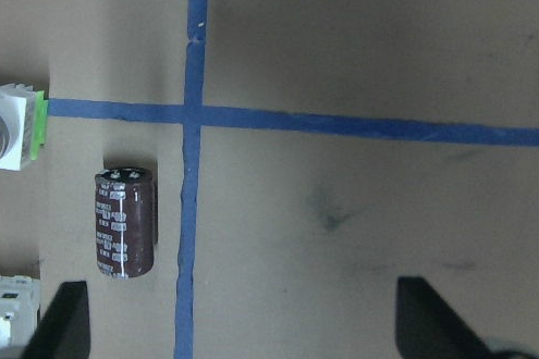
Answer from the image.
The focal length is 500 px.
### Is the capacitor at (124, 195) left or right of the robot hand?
left

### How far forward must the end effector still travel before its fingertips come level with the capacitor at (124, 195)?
around 9.2 centimetres

